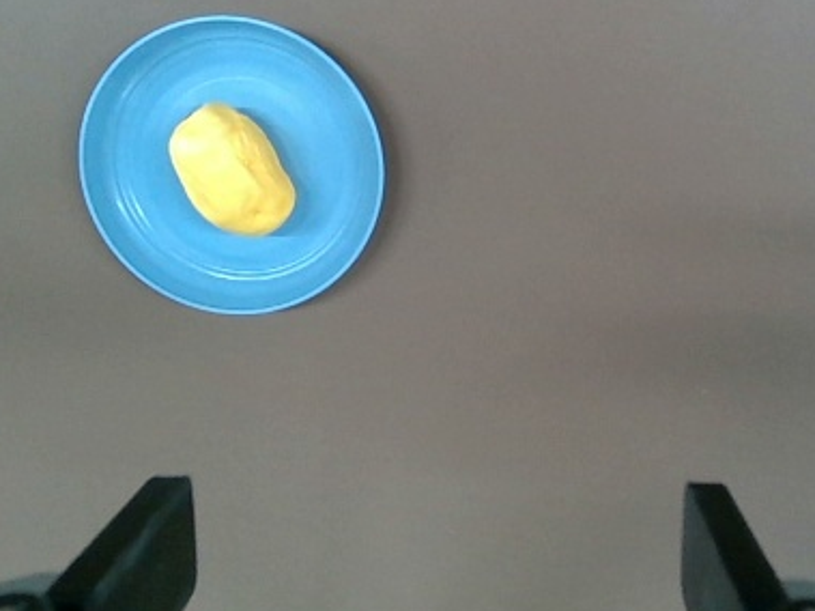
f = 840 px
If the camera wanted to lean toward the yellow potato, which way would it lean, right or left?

left

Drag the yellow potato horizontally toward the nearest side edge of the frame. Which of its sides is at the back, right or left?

right

